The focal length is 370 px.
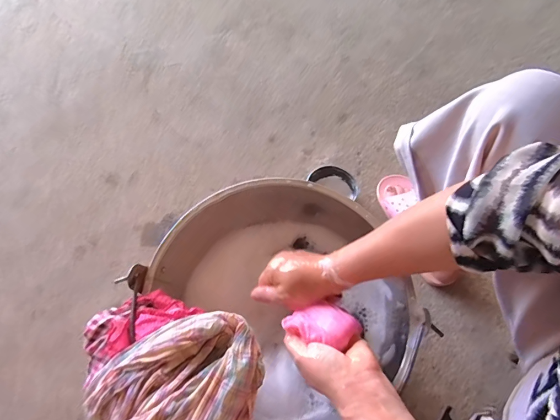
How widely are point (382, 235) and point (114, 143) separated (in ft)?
2.423

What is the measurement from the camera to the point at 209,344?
401 mm

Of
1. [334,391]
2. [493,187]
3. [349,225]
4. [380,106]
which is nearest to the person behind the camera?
[493,187]

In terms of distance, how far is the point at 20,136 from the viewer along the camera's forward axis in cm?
93.6

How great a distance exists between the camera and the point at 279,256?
0.482 meters

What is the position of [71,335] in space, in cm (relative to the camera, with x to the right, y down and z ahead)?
(-40.8, 24.9, 76.0)

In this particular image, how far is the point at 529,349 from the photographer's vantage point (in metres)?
0.404

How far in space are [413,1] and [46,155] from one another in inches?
40.51

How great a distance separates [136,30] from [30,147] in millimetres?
402

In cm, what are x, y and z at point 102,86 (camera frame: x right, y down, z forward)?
(-44.0, -30.7, 95.4)

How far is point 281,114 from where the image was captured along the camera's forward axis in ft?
2.923

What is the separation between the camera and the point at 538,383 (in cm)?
34.3

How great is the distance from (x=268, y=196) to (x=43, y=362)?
54.3 centimetres

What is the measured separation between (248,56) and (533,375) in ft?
2.892

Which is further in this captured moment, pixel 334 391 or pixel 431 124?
pixel 431 124

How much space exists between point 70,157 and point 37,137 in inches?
4.44

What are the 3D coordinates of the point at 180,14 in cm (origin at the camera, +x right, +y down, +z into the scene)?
(-26.5, -52.6, 102.0)

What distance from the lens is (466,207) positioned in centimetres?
30.3

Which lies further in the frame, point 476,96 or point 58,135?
point 58,135

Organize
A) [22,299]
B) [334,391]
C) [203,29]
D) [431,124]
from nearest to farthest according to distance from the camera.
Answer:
[334,391] < [431,124] < [22,299] < [203,29]

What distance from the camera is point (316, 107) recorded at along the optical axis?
882 millimetres

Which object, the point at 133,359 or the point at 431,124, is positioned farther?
the point at 431,124

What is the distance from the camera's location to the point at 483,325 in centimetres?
70.7
